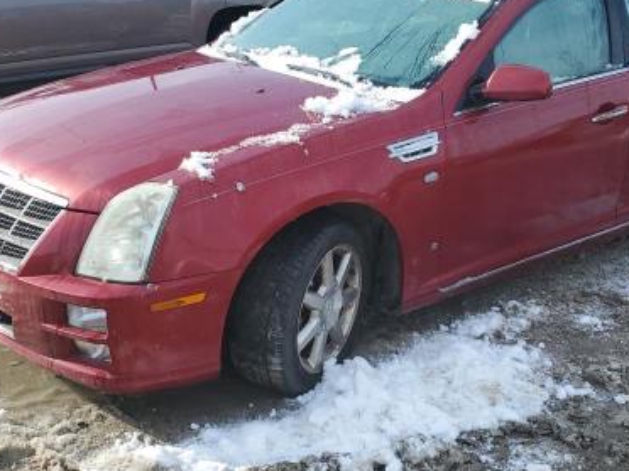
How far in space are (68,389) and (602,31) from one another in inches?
121

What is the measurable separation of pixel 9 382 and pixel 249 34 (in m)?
2.17

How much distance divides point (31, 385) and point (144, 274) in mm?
939

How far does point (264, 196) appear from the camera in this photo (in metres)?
3.27

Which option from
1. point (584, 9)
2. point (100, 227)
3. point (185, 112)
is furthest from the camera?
point (584, 9)

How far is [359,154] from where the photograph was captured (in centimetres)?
356

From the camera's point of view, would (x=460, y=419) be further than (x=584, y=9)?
No

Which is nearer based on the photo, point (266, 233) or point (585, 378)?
point (266, 233)

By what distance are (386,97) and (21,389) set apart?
1874 millimetres

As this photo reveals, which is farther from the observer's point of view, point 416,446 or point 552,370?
point 552,370

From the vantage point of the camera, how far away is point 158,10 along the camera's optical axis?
7993 millimetres

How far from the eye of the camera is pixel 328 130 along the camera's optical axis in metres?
3.54

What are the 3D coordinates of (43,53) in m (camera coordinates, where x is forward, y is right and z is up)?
(7.54, -2.18, 1.46)

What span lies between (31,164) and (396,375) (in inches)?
64.6

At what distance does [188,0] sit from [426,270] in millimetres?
5030

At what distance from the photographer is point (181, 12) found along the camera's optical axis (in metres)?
8.13

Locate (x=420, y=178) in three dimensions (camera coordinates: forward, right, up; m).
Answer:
(3.73, 0.43, 0.23)

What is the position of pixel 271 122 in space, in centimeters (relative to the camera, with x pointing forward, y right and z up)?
(358, -17, 44)

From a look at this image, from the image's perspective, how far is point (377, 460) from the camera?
3.21 meters

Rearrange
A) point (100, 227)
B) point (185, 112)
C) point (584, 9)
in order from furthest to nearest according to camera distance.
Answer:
point (584, 9)
point (185, 112)
point (100, 227)

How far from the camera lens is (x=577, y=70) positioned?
4434mm

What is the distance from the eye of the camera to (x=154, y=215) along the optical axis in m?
3.11

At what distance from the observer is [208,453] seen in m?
3.23
